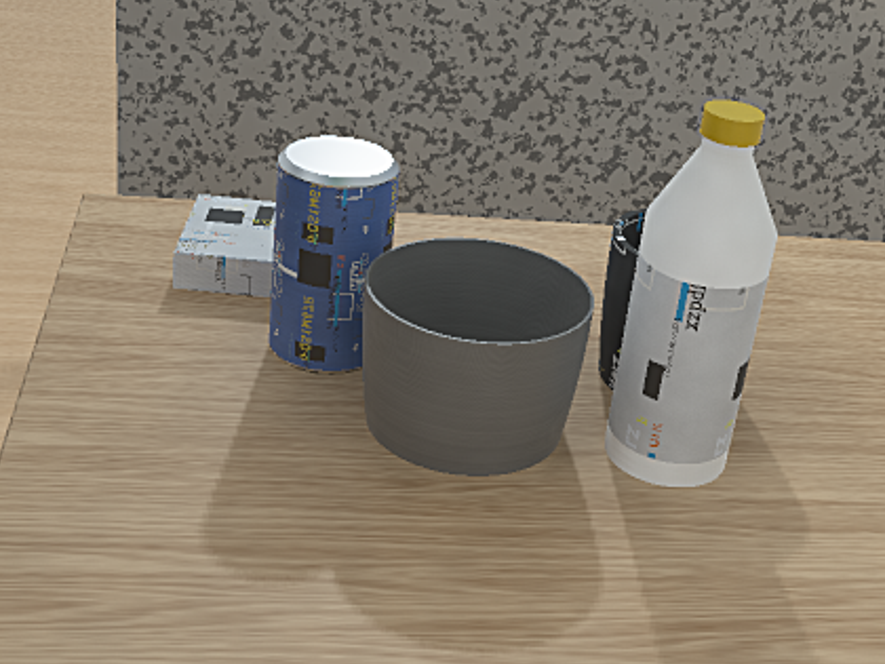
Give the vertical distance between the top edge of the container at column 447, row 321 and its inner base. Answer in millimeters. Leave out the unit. 81
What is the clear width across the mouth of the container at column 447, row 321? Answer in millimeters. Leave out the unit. 118
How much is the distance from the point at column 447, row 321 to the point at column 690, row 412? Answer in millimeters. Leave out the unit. 164
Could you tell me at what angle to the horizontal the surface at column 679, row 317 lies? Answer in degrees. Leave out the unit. 90
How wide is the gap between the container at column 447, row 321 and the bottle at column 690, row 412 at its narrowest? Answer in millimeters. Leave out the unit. 18
